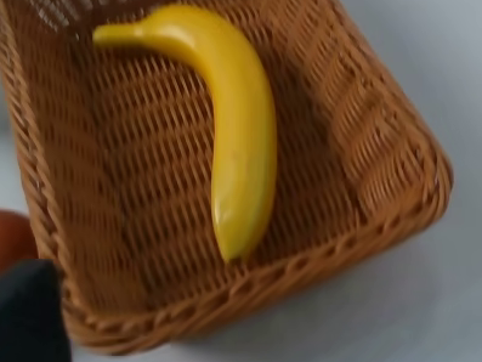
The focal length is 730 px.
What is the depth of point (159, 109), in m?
0.473
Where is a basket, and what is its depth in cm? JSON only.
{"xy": [386, 122], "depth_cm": 40.7}
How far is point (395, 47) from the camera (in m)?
0.534
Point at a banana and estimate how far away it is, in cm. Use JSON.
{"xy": [230, 118], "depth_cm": 41.6}
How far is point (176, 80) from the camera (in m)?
0.489
